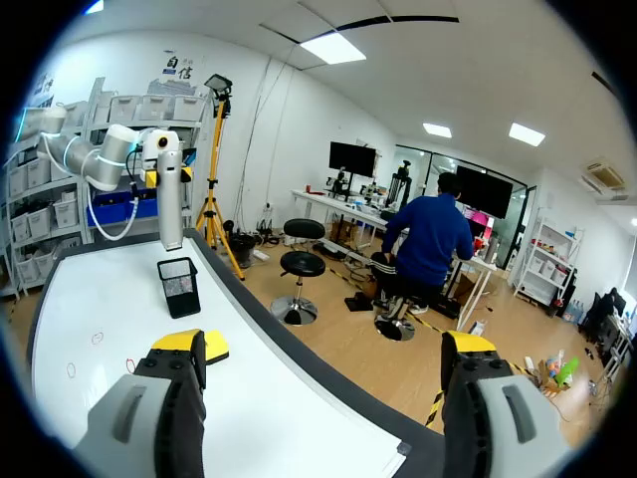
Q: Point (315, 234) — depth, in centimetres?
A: 158.4 centimetres.
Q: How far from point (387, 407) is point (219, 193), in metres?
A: 2.724 metres.
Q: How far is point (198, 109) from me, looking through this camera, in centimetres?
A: 140.1 centimetres.
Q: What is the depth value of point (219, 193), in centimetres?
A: 238.9 centimetres.
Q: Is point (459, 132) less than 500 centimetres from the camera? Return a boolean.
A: True
